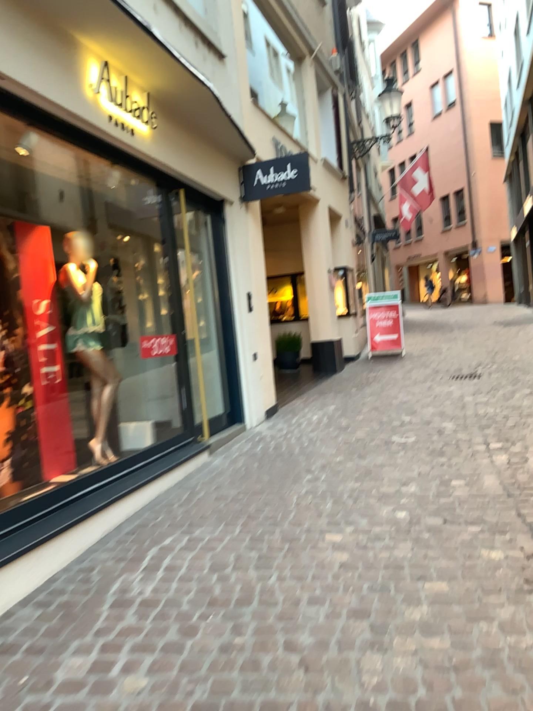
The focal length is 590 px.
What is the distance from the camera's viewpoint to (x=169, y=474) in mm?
4395

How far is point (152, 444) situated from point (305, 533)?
1819 millimetres

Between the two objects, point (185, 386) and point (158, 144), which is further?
point (185, 386)

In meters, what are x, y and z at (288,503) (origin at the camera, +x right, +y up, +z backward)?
(0.15, -0.97, -3.72)

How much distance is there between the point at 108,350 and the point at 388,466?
89.4 inches

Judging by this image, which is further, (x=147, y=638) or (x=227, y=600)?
(x=227, y=600)

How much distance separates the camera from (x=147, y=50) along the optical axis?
3703mm

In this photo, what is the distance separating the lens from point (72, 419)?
440cm

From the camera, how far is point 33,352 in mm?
4051

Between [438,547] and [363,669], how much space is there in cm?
106

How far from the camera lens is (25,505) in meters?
3.09

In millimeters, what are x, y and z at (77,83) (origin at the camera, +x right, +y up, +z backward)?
(-1088, 1532, -3441)

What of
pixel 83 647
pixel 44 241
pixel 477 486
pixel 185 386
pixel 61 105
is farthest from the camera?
pixel 185 386

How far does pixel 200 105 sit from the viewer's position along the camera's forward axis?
462 cm

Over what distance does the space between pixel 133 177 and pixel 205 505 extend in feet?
8.31

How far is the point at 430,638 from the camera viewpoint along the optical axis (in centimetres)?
219

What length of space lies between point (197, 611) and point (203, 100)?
365 centimetres

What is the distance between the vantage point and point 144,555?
3.07m

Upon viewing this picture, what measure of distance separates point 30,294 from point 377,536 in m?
2.74

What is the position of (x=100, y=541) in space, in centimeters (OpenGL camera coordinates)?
(-90, -106, -323)

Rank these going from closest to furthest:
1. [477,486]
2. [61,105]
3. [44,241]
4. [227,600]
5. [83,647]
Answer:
[83,647]
[227,600]
[61,105]
[477,486]
[44,241]

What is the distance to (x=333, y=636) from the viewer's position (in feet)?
7.40

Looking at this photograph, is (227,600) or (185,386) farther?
(185,386)
